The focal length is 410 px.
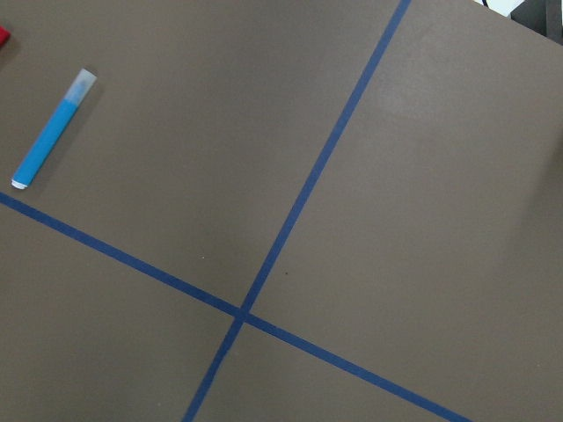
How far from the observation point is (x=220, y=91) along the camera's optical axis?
406 millimetres

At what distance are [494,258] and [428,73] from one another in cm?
20.0

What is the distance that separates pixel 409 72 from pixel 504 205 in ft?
0.548

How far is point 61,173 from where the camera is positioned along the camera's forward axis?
1.304 feet

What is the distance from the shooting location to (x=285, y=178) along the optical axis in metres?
0.406

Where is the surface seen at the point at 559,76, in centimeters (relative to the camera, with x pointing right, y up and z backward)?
(28.9, 13.9, -42.0)

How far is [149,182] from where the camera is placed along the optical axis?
0.401 metres

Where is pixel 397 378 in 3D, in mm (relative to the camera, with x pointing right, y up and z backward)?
(116, -170, -407)

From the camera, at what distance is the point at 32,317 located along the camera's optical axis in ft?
1.289

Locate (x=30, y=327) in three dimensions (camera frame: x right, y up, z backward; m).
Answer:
(-0.244, -0.115, -0.393)

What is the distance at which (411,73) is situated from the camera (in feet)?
1.358

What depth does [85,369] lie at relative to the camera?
0.394 meters

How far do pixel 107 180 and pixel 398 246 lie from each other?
0.971ft

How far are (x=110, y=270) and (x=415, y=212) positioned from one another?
0.309 meters

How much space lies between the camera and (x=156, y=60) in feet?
1.326

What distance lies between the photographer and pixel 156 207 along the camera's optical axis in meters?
0.401

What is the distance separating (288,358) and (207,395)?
0.087 m

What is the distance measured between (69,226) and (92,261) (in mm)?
41
